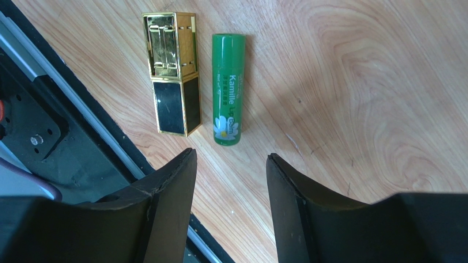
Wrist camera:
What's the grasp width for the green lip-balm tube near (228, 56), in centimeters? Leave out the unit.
2
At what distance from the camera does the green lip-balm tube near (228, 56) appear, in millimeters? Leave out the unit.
129
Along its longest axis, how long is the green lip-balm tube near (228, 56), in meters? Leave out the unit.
0.07
